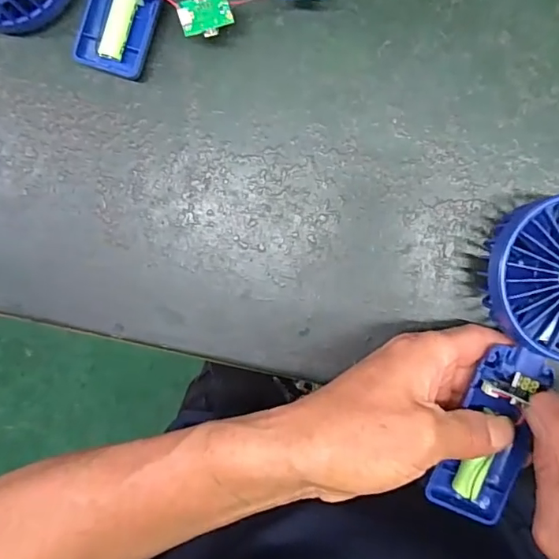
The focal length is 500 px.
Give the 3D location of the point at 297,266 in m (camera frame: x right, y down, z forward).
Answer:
(0.012, -0.009, 0.319)

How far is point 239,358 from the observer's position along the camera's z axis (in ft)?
1.089

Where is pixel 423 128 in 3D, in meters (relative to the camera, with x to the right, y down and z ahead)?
(0.090, -0.094, 0.302)

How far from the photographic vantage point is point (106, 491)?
0.283 m

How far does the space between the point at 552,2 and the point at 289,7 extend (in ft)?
0.524

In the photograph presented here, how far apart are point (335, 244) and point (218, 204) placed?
3.12 inches

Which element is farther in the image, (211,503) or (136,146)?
(136,146)

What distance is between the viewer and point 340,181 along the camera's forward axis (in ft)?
1.019

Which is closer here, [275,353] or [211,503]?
[211,503]

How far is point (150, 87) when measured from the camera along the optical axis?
1.048 ft

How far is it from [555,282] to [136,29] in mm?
289

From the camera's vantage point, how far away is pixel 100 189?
12.92 inches

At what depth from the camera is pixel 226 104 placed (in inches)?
12.41

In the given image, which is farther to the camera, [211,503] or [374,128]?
[374,128]

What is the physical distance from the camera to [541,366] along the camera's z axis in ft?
0.901

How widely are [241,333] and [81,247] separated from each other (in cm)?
12.0

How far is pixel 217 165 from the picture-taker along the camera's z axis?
1.047 feet

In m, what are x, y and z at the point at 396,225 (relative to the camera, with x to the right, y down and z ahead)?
(0.073, -0.034, 0.310)

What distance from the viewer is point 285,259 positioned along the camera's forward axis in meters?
0.320

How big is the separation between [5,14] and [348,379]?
11.64 inches

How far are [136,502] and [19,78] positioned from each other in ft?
0.902
